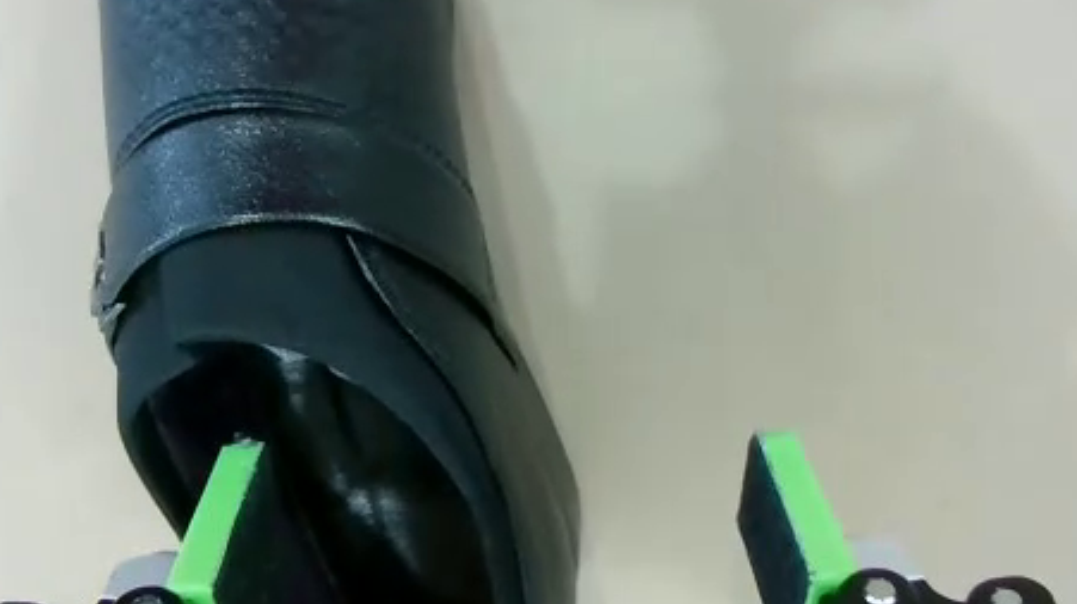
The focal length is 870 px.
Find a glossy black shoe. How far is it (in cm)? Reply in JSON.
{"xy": [294, 287], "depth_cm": 12.5}
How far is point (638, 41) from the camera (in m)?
0.20
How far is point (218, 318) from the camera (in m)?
0.12
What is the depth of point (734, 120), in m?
0.20
